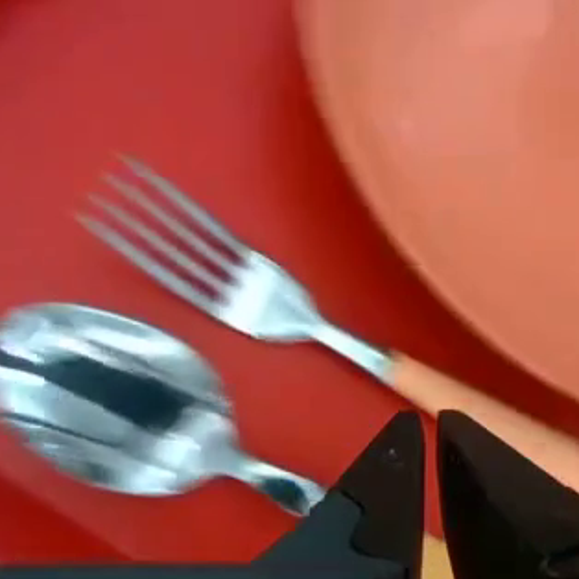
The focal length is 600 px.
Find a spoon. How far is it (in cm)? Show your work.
Pixel: (120, 401)
Opposite edges: (114, 492), (187, 345)
Apparent size = √((187 − 114)² + (492 − 345)²) = 164 px
Actual size ≈ 4.4 cm
Distance from the camera = focal length × actual size / apparent size = 600 × 4.4 / 164 = 16.1 cm
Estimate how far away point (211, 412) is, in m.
0.171
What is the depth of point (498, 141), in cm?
22.1
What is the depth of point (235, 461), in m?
0.172
